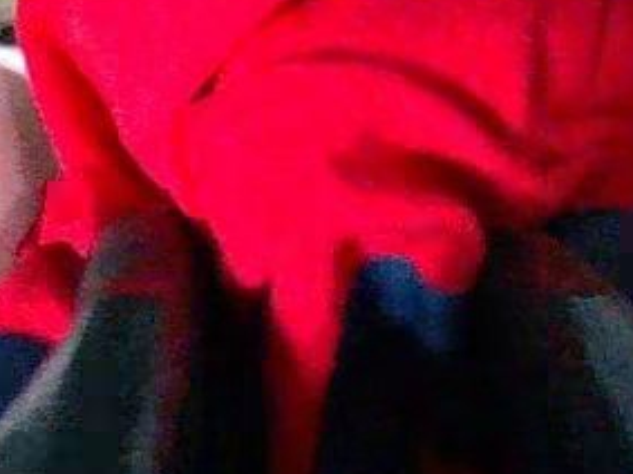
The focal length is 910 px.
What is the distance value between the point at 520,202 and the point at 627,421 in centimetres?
2.9

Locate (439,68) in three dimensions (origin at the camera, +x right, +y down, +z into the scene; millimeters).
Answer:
(11, -16, 83)

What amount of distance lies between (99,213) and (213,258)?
16 mm

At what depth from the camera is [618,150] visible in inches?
3.72

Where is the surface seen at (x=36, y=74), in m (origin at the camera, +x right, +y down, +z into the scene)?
(-0.031, -0.018, 0.096)

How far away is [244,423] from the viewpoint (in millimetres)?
78

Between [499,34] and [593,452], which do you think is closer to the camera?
[593,452]

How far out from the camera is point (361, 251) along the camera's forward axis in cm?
7.6

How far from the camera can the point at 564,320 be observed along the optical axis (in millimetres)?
72

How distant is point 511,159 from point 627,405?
0.095 ft

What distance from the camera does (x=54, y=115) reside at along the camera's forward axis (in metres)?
0.095

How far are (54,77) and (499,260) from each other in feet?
0.165

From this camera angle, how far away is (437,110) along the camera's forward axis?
82 millimetres

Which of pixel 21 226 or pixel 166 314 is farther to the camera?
pixel 21 226

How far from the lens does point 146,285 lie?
72 mm

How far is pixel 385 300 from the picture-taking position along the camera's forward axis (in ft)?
0.251

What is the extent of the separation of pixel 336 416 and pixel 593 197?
3.8 centimetres

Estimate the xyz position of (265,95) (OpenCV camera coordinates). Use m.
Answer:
(-0.005, -0.013, 0.082)

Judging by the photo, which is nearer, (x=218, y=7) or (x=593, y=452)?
(x=593, y=452)

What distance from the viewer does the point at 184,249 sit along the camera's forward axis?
80 mm

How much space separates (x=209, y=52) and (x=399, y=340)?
3.2cm
